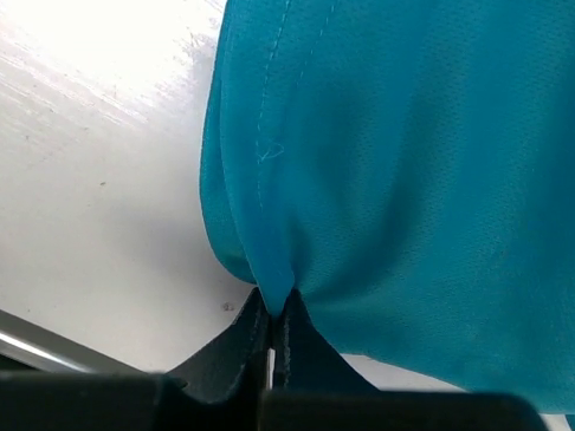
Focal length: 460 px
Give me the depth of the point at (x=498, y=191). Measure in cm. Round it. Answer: about 13 centimetres
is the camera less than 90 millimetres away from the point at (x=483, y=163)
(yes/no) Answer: no
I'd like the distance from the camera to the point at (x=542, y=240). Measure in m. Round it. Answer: about 0.13 metres
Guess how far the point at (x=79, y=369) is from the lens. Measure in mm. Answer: about 167 millimetres
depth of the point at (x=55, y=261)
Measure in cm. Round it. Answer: about 14 centimetres
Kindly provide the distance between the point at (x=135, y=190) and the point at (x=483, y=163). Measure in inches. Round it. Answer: about 4 inches
